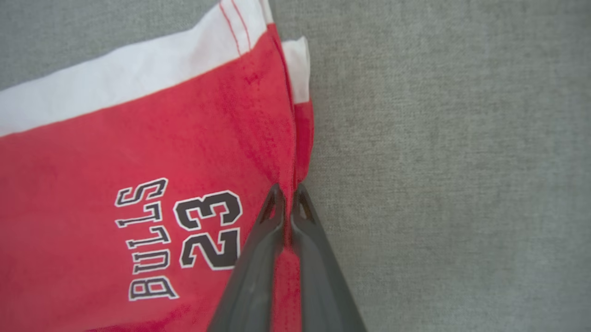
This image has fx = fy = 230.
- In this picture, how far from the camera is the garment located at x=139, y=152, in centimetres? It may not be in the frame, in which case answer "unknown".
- about 10.3 cm
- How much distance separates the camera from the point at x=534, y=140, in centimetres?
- about 8.0 cm
